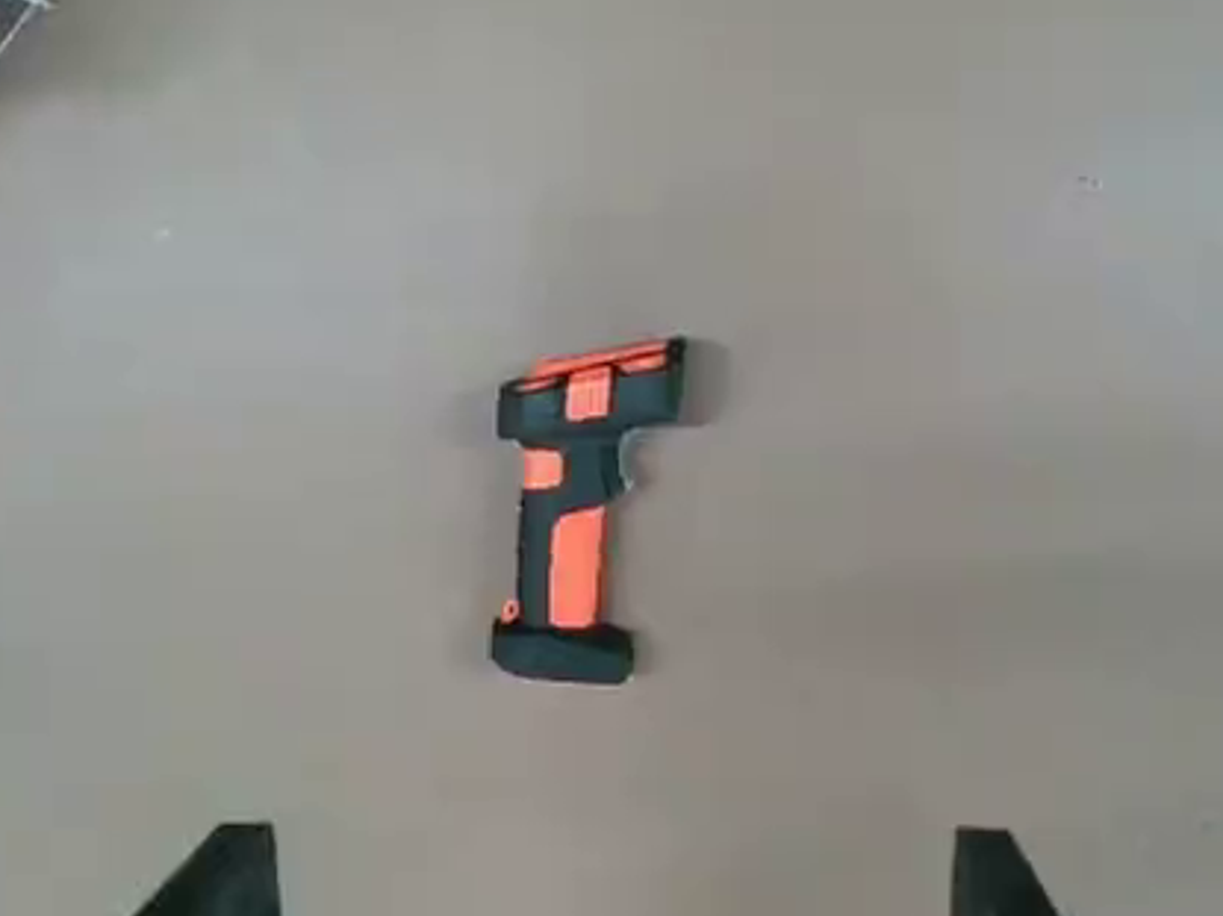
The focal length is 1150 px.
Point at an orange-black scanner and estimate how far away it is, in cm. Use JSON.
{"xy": [576, 508], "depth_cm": 62.0}
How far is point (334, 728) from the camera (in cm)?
66.7
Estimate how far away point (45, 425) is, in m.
0.65
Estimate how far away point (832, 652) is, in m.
0.66
